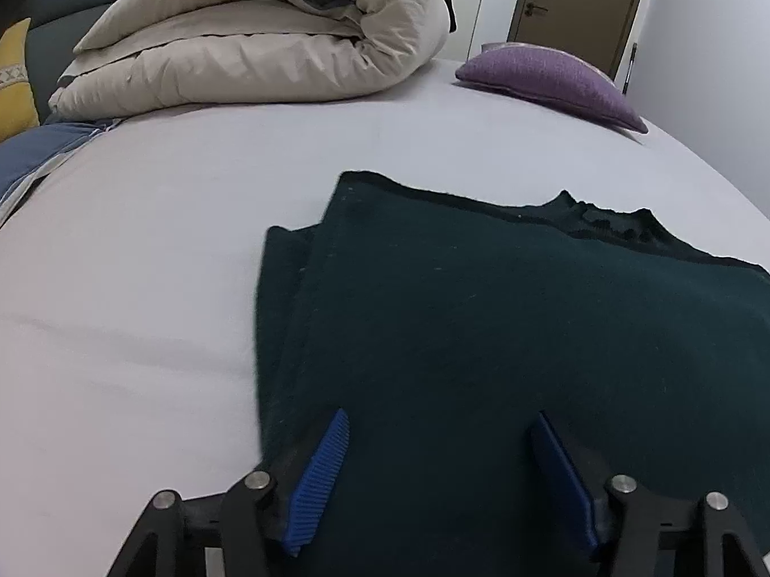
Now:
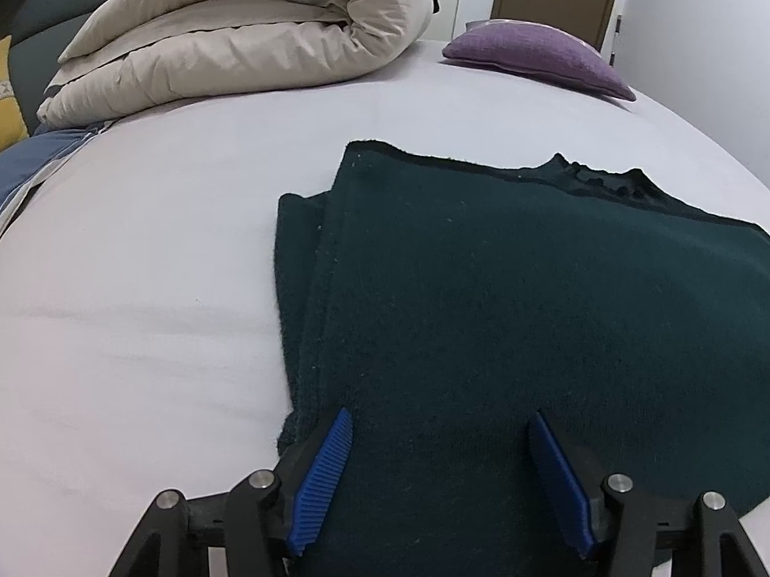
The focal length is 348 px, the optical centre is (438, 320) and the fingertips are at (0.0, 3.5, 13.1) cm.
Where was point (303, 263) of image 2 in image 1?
[282, 306]
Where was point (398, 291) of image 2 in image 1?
[372, 348]
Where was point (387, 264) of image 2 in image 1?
[363, 316]
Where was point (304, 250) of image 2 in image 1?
[285, 291]
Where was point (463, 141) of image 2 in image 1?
[467, 173]
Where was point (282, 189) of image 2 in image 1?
[271, 220]
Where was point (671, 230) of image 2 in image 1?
[673, 276]
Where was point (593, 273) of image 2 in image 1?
[585, 335]
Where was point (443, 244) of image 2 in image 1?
[425, 298]
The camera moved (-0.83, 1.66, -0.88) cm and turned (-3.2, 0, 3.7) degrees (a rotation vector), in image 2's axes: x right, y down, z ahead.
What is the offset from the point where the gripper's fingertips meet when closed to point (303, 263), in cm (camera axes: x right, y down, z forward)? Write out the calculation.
Same point in image 1: (282, 306)
Lens distortion: too large to triangulate
Depth ≈ 15.5 cm
Right of the camera ≈ -6.4 cm
Down from the camera ≈ -2.7 cm
Offset = (right, down, depth) - fingertips = (-6.4, -2.7, 15.5) - (0.0, 3.5, 13.1) = (-6.4, -6.2, 2.4) cm
Is that point where the fingertips would close? no
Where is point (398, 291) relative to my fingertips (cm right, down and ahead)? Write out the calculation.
Same point in image 1: (372, 348)
Lens distortion: small
Corrected for the turn = (372, 348) rotated by (3.2, 0, -3.7) degrees = (374, 333)
Disparity in y = 333 - 291 = 42 px
Pixels from centre = 333 - 320 = 13 px
Depth = (focal length × move down - pixels from centre × move ahead) / disparity = (348 × 1.66 - 13 × (-0.88)) / 42 = (577.68 - (-11.44)) / 42 = 589.12 / 42 = 14.0 cm
Right of the camera = (x - centre x) × depth / focal length = (398 - 438) × 14.0 / 348 = -1.6 cm
Down from the camera = (y - centre y) × depth / focal length = (291 - 320) × 14.0 / 348 = -1.2 cm
Offset = (right, down, depth) - fingertips = (-1.6, -1.2, 14.0) - (0.0, 3.5, 13.1) = (-1.6, -4.7, 0.9) cm
Is that point where the fingertips would close? no
